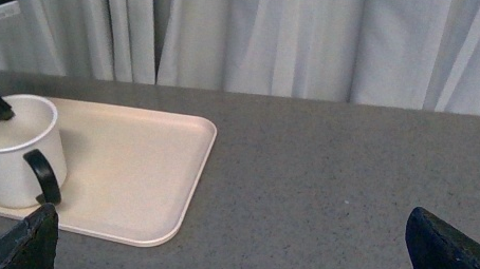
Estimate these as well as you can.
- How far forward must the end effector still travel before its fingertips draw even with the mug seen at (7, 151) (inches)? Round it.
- 10 in
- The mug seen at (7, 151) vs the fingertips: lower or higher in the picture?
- Higher
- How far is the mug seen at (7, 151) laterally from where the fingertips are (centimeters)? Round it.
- Left by 19 cm
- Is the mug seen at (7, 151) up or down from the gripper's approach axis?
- Down
